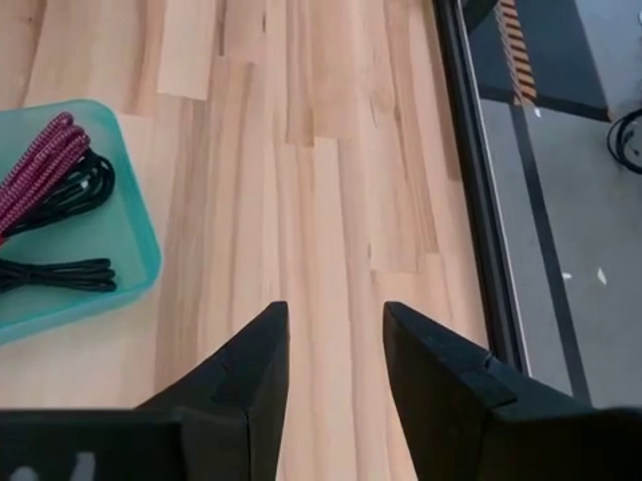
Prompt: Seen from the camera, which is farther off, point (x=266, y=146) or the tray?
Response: Point (x=266, y=146).

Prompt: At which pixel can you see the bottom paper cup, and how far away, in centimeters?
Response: Not in frame.

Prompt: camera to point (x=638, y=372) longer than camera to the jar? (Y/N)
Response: Not in view.

